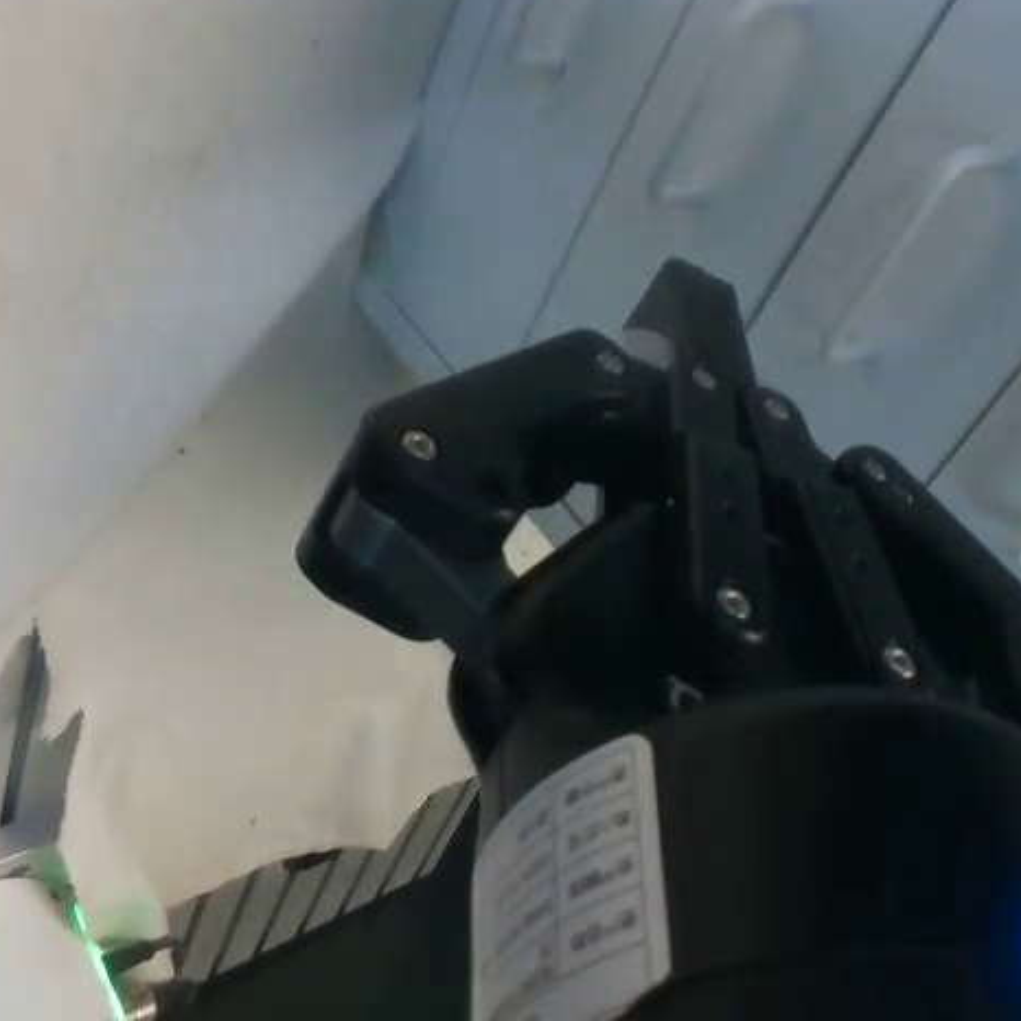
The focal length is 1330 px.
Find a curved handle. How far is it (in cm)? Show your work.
Position in the image: (746, 90)
Opposite edges: (701, 83), (776, 119)
Span in the image = √((776 - 701)² + (119 - 83)²) = 83 px
Actual span ≈ 2.5 cm
Depth = focal length · actual span / span in the image = 1330 · 2.5 / 83 = 40.1 cm
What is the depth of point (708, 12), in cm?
40.3
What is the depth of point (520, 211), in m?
0.481
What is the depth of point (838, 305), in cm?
38.7
